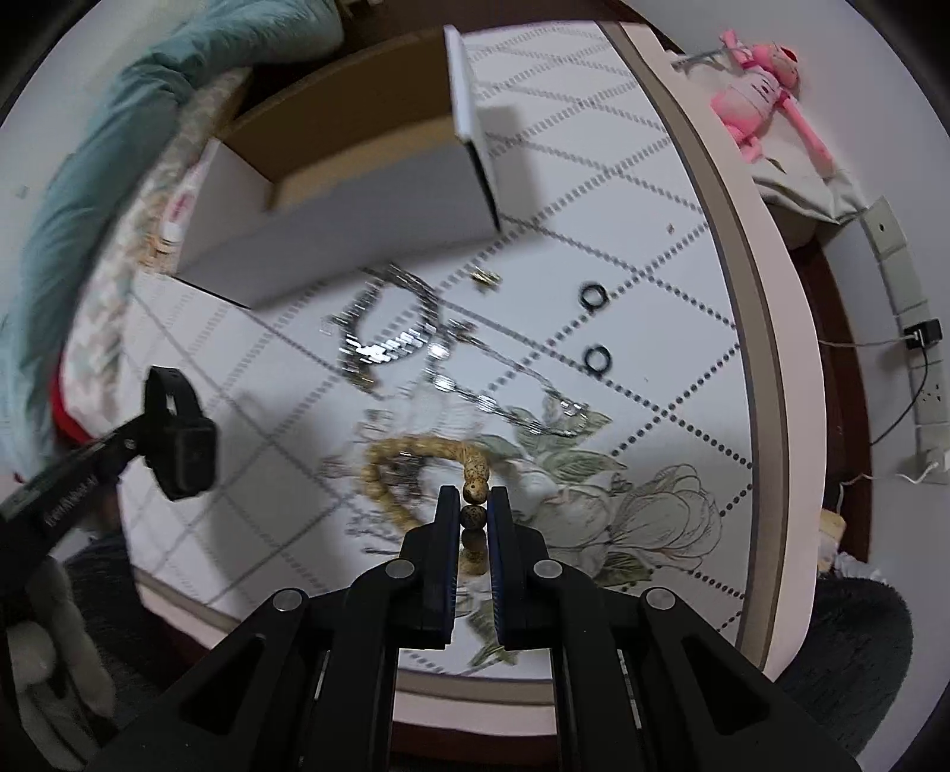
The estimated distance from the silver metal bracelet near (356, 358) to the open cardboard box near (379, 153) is 14.4 centimeters.
